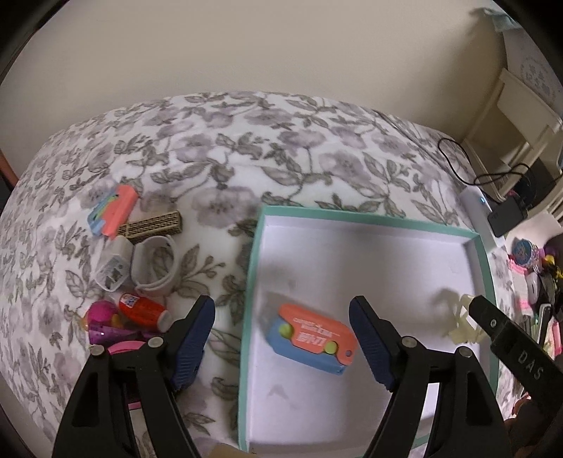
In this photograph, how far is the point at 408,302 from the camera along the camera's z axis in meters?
0.188

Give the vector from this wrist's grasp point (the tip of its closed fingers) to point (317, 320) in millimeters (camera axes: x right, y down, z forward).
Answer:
(28, 25, 27)

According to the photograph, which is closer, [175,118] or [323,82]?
[175,118]

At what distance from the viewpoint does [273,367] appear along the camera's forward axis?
0.517 feet

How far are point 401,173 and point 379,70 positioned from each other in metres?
0.260

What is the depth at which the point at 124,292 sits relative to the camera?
0.547 feet

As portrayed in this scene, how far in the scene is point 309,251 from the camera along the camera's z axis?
0.207 m

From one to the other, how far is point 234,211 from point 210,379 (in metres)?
0.167

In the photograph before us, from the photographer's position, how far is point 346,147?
285mm

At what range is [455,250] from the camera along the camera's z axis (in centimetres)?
21.9

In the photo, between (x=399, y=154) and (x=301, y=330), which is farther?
(x=399, y=154)

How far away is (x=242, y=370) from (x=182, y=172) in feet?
0.763

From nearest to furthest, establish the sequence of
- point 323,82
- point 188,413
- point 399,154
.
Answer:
point 188,413 → point 399,154 → point 323,82

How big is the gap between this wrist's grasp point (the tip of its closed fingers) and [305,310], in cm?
4.4

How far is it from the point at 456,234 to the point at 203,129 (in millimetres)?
391

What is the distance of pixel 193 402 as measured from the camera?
0.138m

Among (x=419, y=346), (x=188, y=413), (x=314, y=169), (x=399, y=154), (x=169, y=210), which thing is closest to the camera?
(x=419, y=346)

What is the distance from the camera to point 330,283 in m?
0.193

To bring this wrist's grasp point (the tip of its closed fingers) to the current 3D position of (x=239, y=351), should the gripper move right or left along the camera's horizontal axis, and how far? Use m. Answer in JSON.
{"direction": "left", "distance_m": 0.034}

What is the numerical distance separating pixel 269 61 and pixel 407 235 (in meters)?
0.395

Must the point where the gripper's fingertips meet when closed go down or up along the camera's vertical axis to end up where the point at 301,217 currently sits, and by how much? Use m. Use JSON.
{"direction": "up", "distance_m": 0.058}

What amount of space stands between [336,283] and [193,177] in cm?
20.3

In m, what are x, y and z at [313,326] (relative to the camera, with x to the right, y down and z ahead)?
(0.025, 0.064, 0.155)

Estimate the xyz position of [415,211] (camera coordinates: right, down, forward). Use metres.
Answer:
(0.177, -0.040, 0.244)

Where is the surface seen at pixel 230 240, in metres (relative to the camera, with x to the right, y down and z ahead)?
(-0.050, -0.002, 0.211)

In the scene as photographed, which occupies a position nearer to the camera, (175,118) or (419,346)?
(419,346)

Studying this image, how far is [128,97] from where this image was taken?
342 millimetres
